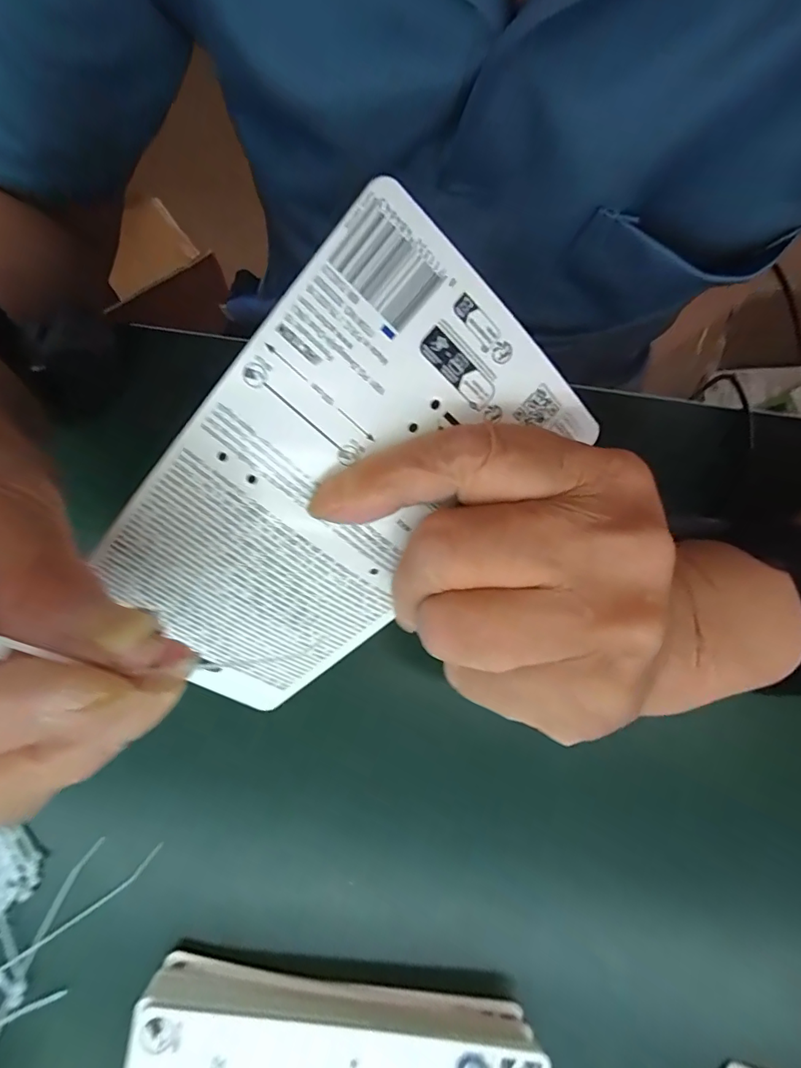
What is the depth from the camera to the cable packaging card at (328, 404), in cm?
15.7
